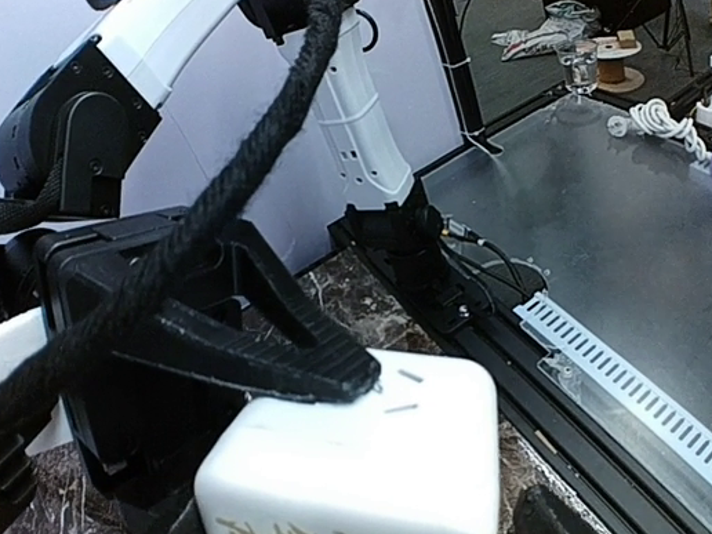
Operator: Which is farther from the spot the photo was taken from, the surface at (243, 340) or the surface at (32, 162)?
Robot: Looks like the surface at (32, 162).
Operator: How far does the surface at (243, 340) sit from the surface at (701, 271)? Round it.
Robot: Around 53cm.
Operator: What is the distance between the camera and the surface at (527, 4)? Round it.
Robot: I'd estimate 315cm.
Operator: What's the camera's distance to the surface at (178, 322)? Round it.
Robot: Roughly 10cm from the viewpoint.
